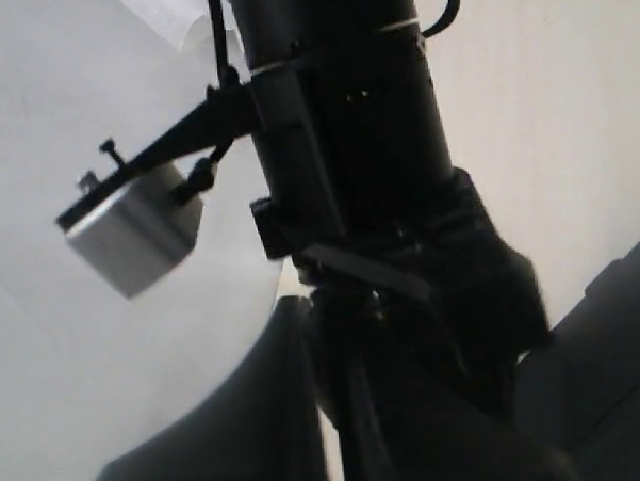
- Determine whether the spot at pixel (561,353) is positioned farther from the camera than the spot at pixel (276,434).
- Yep.
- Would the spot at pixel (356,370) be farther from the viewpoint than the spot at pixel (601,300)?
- Nope.
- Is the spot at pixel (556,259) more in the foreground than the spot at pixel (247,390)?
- Nope.
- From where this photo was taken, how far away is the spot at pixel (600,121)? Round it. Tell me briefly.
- About 18 inches from the camera.
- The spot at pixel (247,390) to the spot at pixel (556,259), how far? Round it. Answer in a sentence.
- I'd say 16 inches.
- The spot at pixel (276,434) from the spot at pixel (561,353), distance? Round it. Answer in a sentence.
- My estimate is 12 inches.
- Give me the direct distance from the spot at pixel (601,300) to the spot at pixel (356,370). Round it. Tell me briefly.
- Approximately 12 inches.
